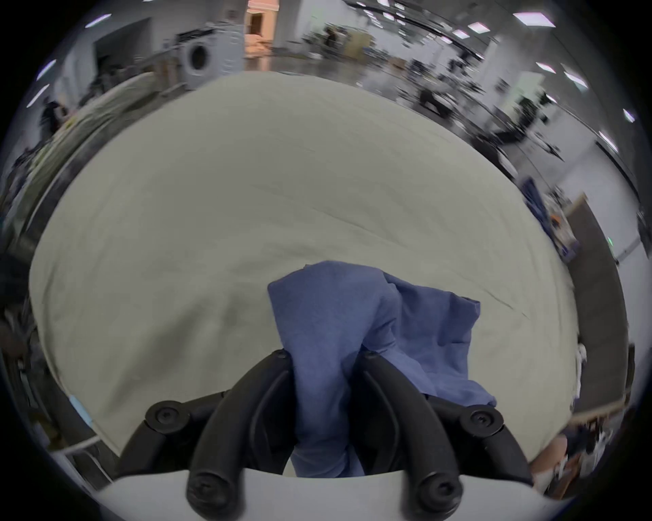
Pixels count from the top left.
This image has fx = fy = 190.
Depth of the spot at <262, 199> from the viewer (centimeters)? 22.9 centimeters.
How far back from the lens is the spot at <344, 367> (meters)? 0.095 meters.
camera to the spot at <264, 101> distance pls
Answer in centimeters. 39.7 centimeters.
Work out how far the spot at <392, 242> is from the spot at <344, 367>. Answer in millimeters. 181 millimeters.
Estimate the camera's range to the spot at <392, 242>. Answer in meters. 0.237 meters.
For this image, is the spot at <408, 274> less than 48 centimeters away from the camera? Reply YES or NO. YES.
